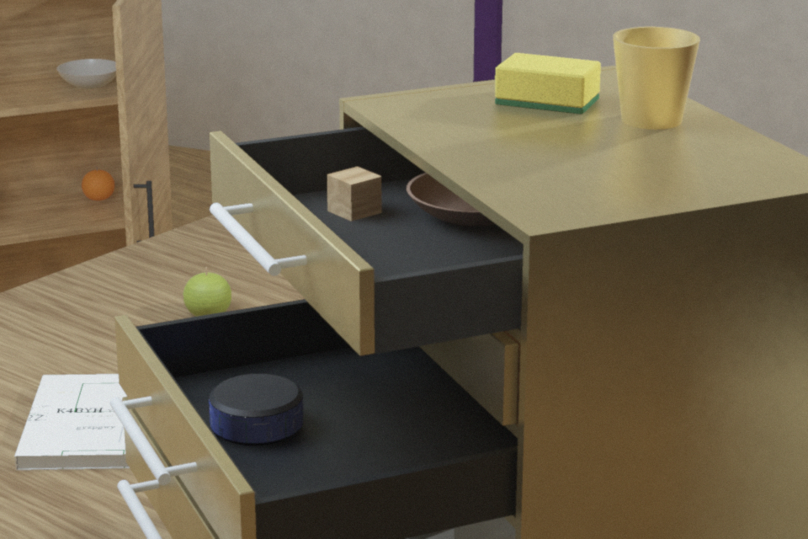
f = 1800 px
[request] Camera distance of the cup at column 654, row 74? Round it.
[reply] 1.6m.
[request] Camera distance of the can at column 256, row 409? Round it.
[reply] 1.6m.
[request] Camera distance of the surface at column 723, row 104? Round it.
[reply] 4.6m.
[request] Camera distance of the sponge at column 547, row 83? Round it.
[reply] 1.7m.
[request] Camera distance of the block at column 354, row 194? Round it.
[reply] 1.7m.
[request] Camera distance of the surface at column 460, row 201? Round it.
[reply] 1.7m.
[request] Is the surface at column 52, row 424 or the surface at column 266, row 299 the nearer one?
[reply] The surface at column 52, row 424.
